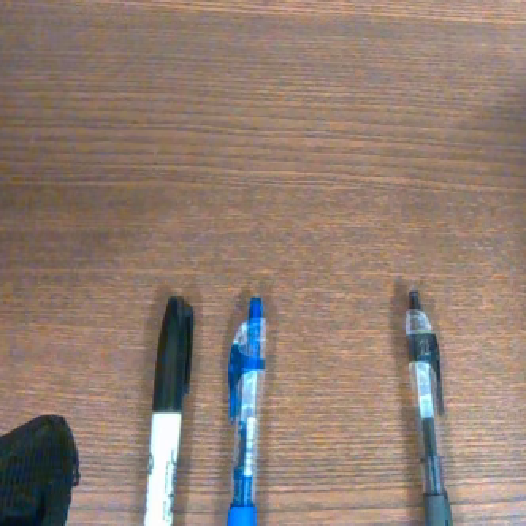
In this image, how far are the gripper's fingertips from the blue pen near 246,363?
13.6cm.

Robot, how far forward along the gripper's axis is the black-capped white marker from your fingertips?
12.2cm.

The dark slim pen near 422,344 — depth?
23.2cm.

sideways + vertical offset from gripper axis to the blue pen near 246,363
Left: 3.6cm, down: 6.7cm.

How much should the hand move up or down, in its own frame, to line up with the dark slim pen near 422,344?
Down: 6.3cm.

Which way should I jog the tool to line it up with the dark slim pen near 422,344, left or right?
Right.

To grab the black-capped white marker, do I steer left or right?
Left.

